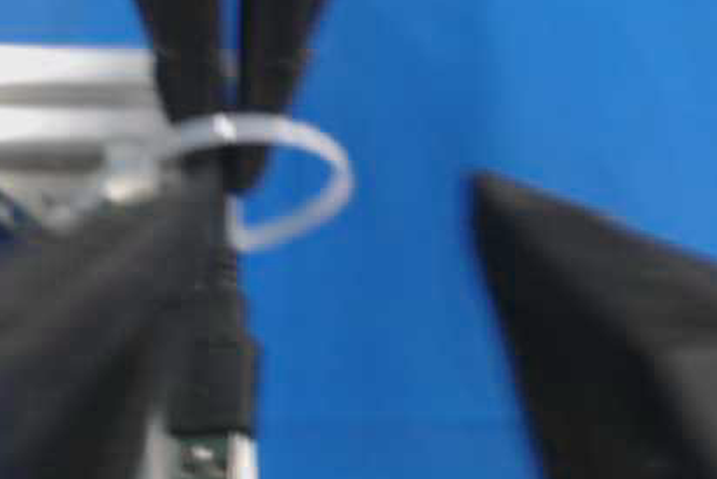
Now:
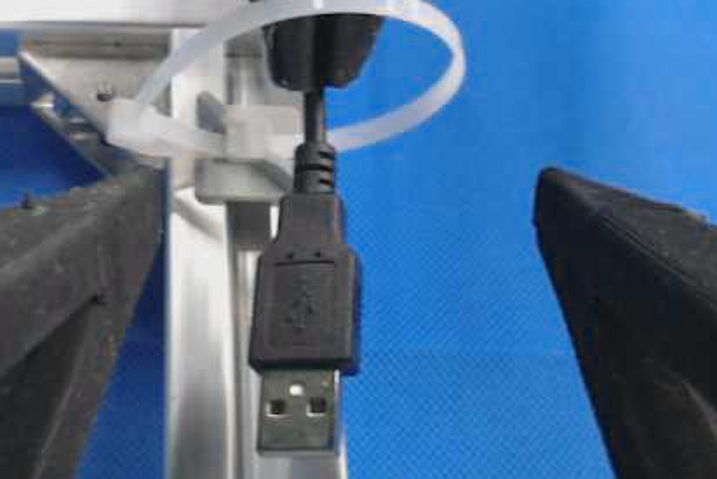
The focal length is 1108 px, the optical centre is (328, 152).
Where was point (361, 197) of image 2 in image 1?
[276, 283]
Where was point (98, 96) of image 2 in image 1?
[46, 203]
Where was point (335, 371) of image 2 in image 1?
[234, 436]
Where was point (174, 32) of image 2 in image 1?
[109, 146]
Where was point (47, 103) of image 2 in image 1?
[2, 210]
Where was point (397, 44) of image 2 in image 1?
hidden
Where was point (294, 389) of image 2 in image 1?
[202, 452]
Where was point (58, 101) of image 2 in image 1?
[11, 208]
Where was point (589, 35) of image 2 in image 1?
[478, 132]
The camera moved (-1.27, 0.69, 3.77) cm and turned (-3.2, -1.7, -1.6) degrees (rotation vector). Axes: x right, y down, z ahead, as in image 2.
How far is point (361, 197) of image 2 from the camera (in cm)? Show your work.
Match in image 1: (276, 283)
Lens distortion: small
With the camera's turn undone = (276, 283) rotated by (3.2, 1.7, 1.6) degrees = (306, 219)
Shift in x = 306 - 361 = -55 px
Pixels from centre = 306 - 328 = -22 px
Depth = (focal length · move right - pixels from centre · move ahead) / shift = (1108 · (-1.27) - (-22) · 3.77) / (-55) = (-1407.16 - (-82.94)) / (-55) = -1324.22 / (-55) = 24.1 cm
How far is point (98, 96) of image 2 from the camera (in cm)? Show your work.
Match in image 1: (46, 203)
Lens distortion: small
With the camera's turn undone = (46, 203) rotated by (3.2, 1.7, 1.6) degrees = (81, 134)
Shift in y = 134 - 96 = 38 px
Pixels from centre = 134 - 152 = -18 px
Depth = (focal length · move down - pixels from centre · move ahead) / shift = (1108 · 0.69 - (-18) · 3.77) / 38 = (764.52 - (-67.86)) / 38 = 832.38 / 38 = 21.9 cm
